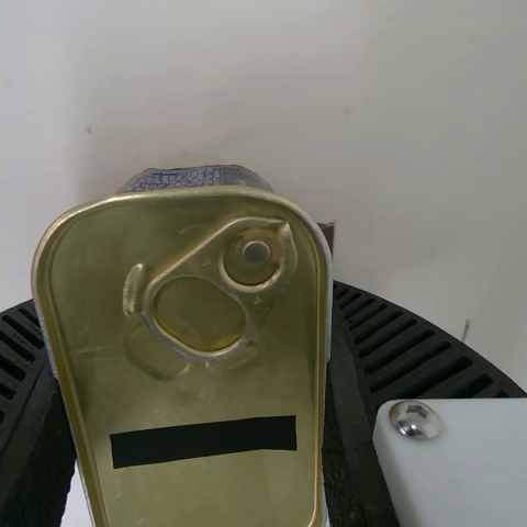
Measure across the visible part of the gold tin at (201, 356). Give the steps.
Real size ≈ 5.3 cm
Edges: (49, 356), (326, 356)
Size in the image = 326 - 49 = 277 px
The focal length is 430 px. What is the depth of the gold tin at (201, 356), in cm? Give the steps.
Distance from the camera = focal length · real size / size in the image = 430 · 5.3 / 277 = 8.2 cm
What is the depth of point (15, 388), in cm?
7.8
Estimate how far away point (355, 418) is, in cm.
6.9
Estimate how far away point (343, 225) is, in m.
0.14
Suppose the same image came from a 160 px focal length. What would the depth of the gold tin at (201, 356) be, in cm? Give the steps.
Distance from the camera = focal length · real size / size in the image = 160 · 5.3 / 277 = 3.1 cm
